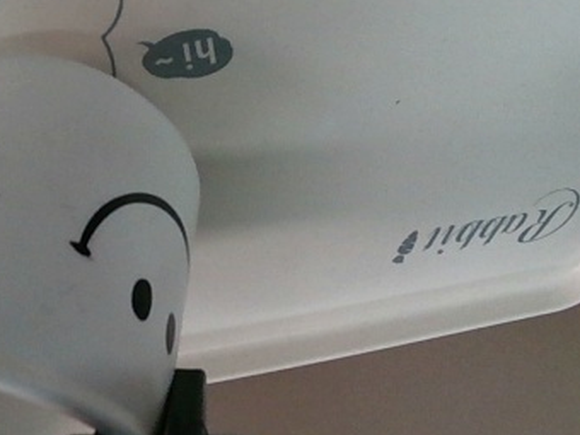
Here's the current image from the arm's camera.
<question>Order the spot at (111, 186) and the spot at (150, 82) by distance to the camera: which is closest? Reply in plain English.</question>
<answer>For the spot at (111, 186) versus the spot at (150, 82), closer to the camera is the spot at (111, 186).</answer>
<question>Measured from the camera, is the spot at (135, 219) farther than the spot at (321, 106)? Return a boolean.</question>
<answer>False</answer>
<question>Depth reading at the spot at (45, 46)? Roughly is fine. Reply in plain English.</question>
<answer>Relative to the camera, the spot at (45, 46) sits at a depth of 7 inches.</answer>
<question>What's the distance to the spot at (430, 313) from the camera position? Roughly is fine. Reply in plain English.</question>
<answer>The distance from the camera to the spot at (430, 313) is 12 inches.</answer>
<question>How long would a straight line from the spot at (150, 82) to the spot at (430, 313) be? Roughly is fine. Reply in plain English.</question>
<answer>The distance separating the spot at (150, 82) and the spot at (430, 313) is roughly 7 inches.</answer>
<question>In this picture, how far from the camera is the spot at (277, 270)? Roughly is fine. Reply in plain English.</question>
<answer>The depth of the spot at (277, 270) is 11 inches.</answer>
